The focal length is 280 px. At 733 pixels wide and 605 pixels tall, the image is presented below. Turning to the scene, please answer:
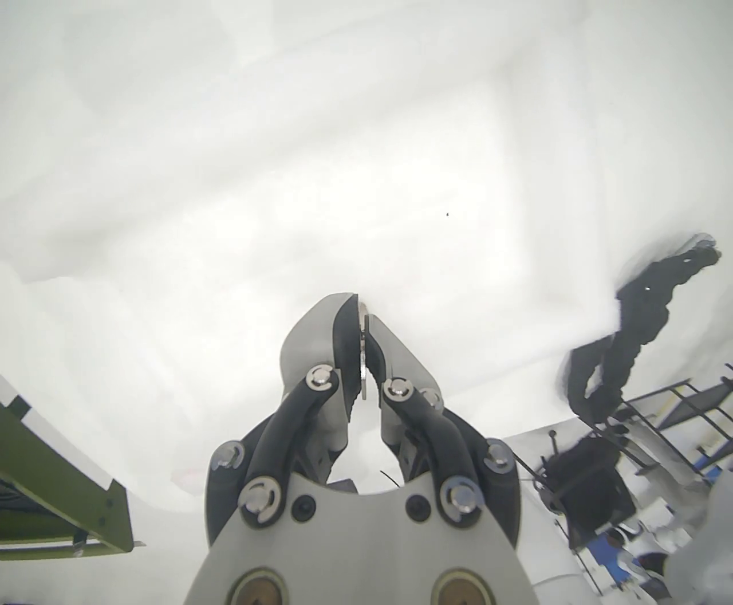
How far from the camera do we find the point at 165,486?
28.1 centimetres

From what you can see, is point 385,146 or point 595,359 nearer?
point 385,146

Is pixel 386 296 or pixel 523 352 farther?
pixel 523 352

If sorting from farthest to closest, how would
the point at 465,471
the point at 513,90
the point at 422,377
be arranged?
the point at 513,90 → the point at 422,377 → the point at 465,471

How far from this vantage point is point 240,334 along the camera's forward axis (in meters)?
0.191

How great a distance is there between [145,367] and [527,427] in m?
0.444

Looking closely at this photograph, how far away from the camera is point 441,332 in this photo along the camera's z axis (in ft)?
0.759

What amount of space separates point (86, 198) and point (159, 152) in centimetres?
4.7

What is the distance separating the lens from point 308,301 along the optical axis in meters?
0.187

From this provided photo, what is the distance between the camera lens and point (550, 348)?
0.283m

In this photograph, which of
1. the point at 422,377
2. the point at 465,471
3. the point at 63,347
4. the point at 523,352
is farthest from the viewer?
the point at 523,352

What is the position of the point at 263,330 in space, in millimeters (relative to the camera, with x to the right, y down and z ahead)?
(-70, 11, 193)

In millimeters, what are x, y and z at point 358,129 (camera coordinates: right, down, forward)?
(-2, -97, 139)

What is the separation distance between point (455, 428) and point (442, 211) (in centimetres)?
14.0

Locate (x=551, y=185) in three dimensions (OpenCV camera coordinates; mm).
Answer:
(128, -89, 180)

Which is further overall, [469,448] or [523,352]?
[523,352]

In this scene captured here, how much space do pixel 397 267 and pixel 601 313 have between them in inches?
9.27

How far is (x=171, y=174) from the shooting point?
0.133 m

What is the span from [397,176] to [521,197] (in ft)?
0.296

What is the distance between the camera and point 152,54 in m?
0.107

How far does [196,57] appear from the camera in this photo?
0.365 ft

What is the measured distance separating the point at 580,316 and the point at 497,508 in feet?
0.911

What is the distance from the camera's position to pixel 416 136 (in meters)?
0.146
